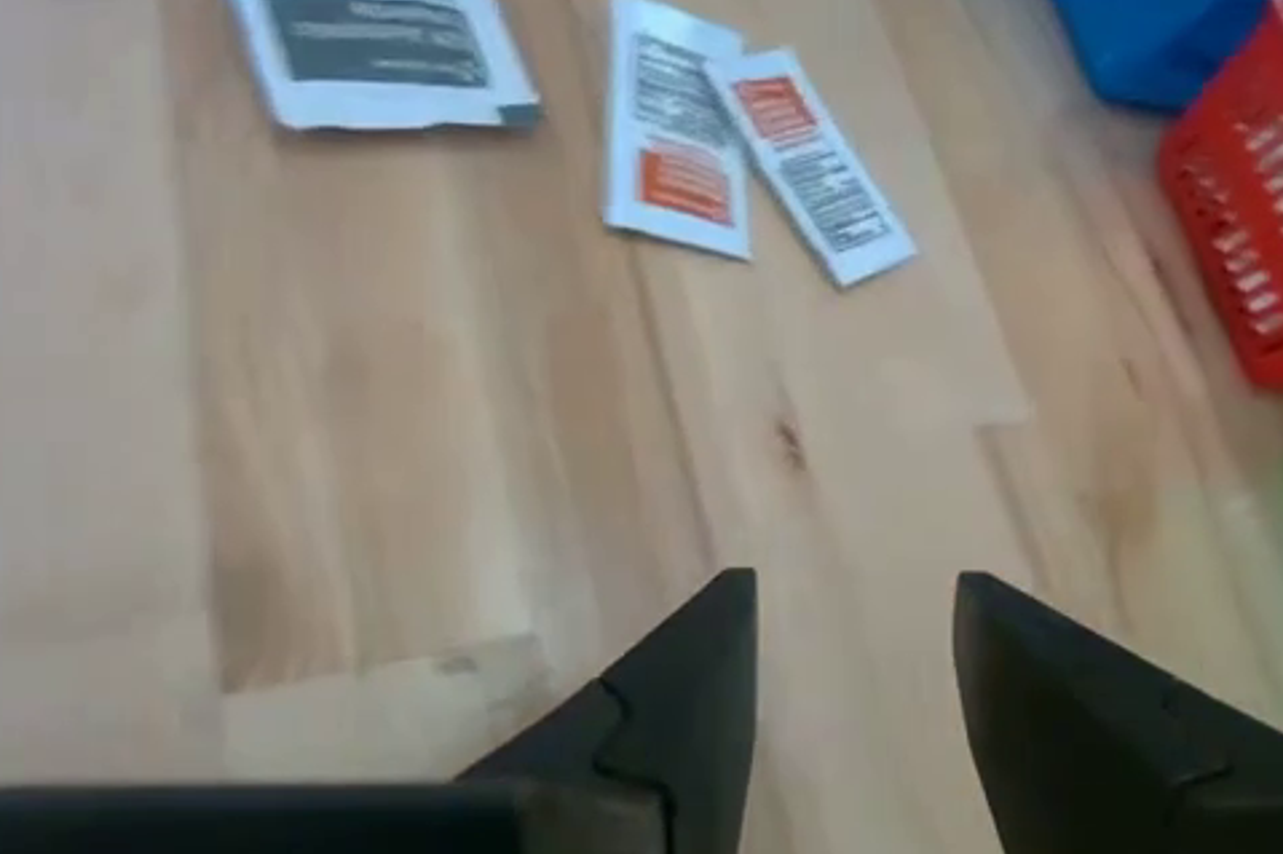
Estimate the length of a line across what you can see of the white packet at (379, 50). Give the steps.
Real size ≈ 4.9 cm
Edge pixels: (250, 50), (515, 50)
Apparent size = 515 - 250 = 265 px
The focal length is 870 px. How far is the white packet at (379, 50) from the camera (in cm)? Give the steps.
Distance from the camera = focal length * real size / apparent size = 870 * 4.9 / 265 = 16.1 cm
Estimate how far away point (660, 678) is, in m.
0.075
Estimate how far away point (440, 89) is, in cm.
16.9
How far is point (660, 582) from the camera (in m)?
0.154
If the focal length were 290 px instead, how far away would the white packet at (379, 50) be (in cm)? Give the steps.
Distance from the camera = focal length * real size / apparent size = 290 * 4.9 / 265 = 5.4 cm
